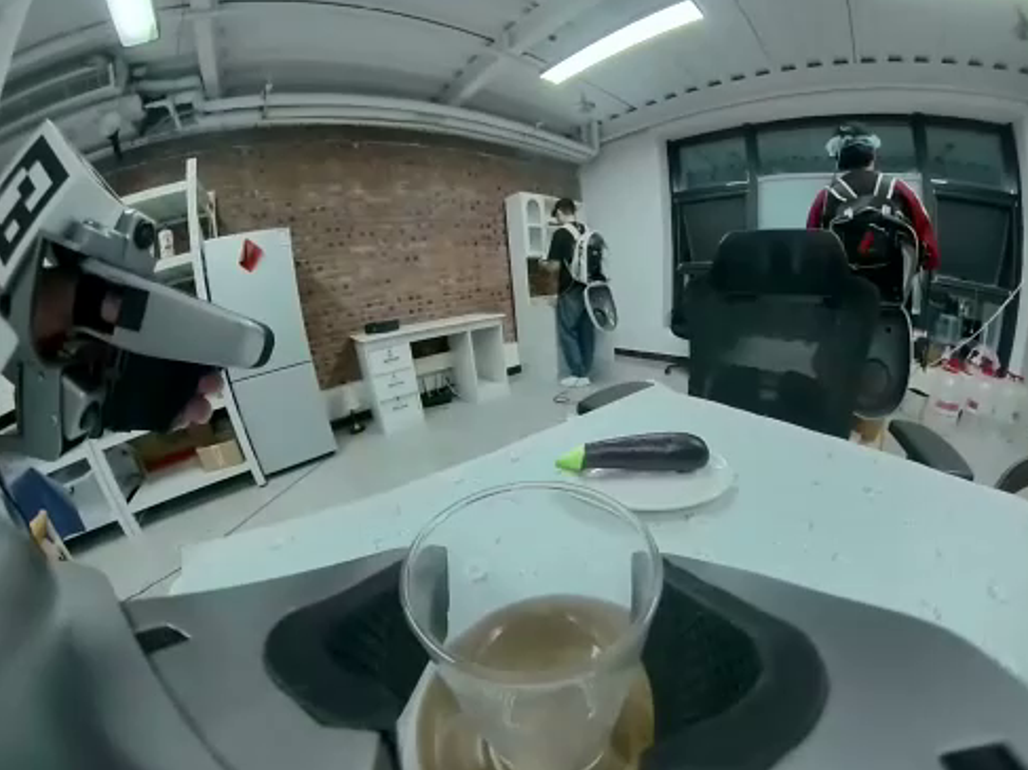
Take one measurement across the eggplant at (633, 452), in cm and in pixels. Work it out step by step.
True span ≈ 14.6 cm
Endpoints: (568, 452), (708, 452)
Span in pixels = 708 - 568 = 140 px
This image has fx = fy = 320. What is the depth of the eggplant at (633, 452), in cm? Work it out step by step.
Depth = focal length * true span / span in pixels = 320 * 14.6 / 140 = 33.4 cm
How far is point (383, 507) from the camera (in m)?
0.306
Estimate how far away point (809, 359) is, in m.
0.641
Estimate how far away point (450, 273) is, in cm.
292.3
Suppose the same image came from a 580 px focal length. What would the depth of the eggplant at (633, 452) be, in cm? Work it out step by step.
Depth = focal length * true span / span in pixels = 580 * 14.6 / 140 = 60.5 cm
